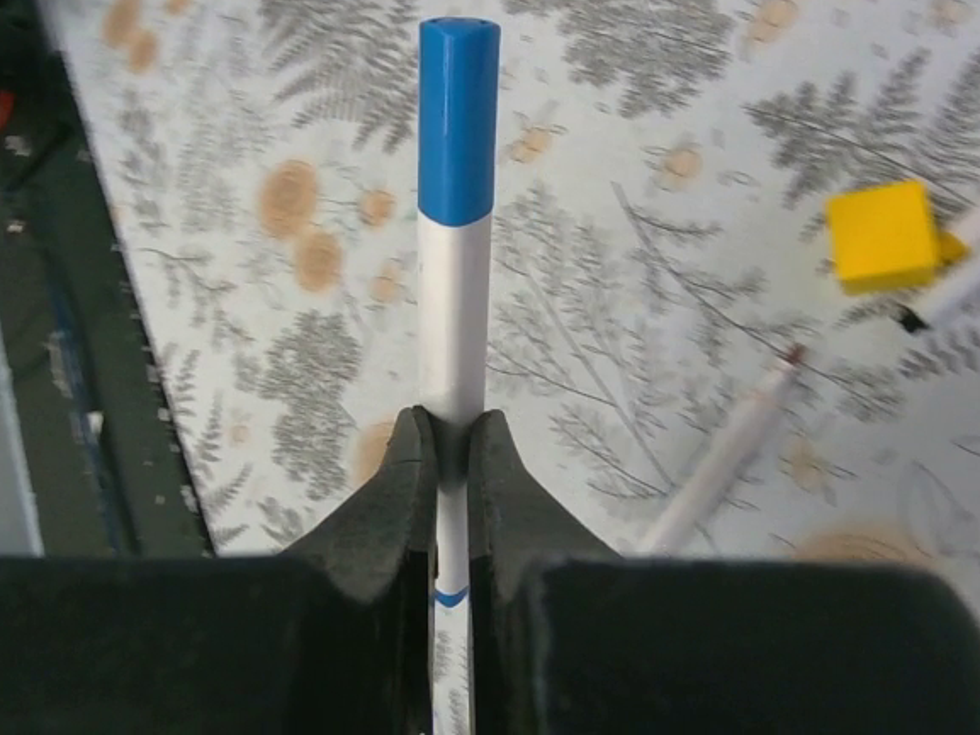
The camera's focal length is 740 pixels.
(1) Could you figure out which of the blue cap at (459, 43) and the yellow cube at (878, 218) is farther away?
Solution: yellow cube
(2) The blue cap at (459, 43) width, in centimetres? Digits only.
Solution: 1.1
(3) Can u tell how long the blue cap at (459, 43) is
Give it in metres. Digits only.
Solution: 0.031
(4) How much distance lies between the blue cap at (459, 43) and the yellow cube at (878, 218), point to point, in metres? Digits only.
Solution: 0.155
